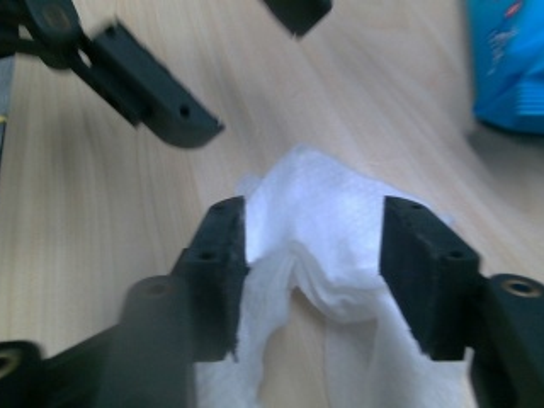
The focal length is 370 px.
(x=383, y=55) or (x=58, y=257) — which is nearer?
(x=58, y=257)

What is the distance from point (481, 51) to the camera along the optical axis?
17.8cm

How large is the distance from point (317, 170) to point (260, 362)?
85mm

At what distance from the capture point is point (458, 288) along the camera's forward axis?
0.068 metres

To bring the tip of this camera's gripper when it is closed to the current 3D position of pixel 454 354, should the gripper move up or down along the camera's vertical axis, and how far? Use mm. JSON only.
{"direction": "down", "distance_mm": 23}

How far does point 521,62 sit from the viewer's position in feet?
0.454

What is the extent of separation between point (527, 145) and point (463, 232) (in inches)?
2.23

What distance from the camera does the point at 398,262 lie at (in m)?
0.085

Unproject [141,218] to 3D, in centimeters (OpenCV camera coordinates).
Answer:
(-6.3, 0.7, 18.1)

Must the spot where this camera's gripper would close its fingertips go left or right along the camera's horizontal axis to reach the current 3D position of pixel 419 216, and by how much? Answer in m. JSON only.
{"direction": "right", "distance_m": 0.021}

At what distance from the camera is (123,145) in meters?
0.210

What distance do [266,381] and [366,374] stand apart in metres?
0.036

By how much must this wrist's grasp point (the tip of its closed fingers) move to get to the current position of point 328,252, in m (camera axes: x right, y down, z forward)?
(0.011, 0.013, 0.032)

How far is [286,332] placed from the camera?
140mm

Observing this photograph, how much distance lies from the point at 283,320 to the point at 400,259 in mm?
70

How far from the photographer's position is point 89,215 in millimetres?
188

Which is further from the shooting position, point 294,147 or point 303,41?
point 303,41

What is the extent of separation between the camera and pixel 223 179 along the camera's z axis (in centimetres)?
18.4

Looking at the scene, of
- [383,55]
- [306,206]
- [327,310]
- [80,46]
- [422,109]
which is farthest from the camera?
[383,55]

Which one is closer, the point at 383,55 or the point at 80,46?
the point at 80,46

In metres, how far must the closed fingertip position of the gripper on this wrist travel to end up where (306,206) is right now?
0.051

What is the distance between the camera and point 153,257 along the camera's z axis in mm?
169

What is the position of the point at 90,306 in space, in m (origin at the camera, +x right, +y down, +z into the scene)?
(-0.078, 0.045, 0.161)

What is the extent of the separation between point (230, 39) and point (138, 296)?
0.217 m

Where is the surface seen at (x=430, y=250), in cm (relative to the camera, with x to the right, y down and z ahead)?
(3.1, 0.9, 7.0)

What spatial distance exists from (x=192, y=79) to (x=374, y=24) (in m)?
0.117

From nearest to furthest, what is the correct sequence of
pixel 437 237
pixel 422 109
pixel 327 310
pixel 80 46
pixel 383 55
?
pixel 437 237
pixel 80 46
pixel 327 310
pixel 422 109
pixel 383 55
